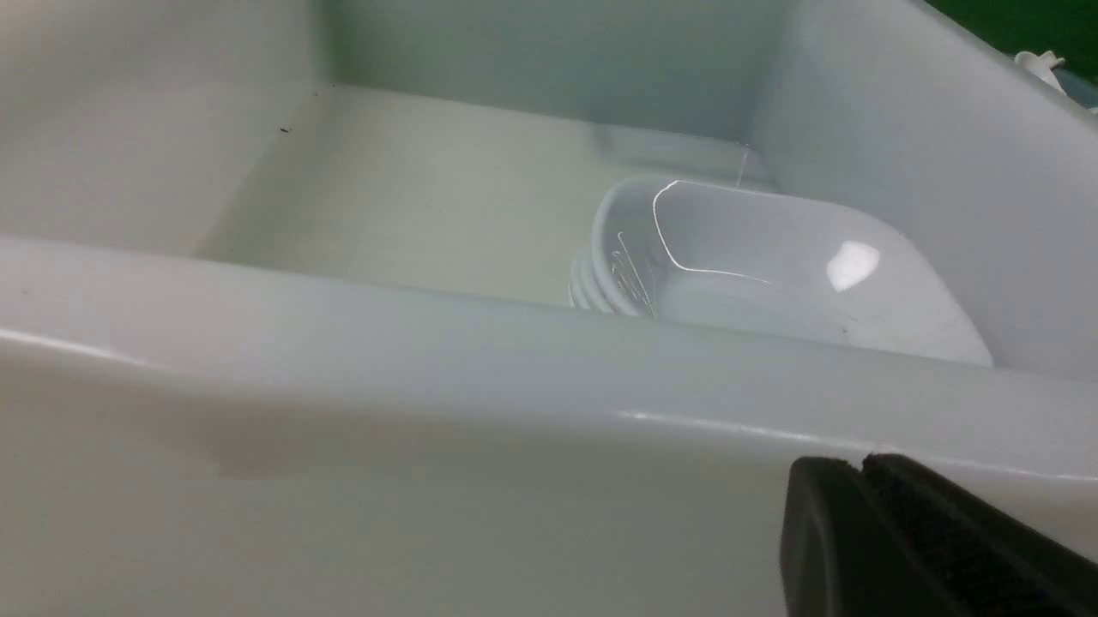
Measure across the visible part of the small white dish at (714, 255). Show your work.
True size ≈ 12.3 cm
Opposite edges: (593, 238), (946, 288)
Size in the image = √((946 - 593)² + (288 - 238)²) = 357 px
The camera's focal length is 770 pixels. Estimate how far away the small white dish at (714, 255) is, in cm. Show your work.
Depth = focal length · true size / size in the image = 770 · 12.3 / 357 = 26.5 cm
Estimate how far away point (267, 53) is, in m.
0.46
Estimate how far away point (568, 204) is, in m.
0.48
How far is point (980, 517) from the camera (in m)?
0.10
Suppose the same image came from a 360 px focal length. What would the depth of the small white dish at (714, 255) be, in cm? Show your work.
Depth = focal length · true size / size in the image = 360 · 12.3 / 357 = 12.4 cm
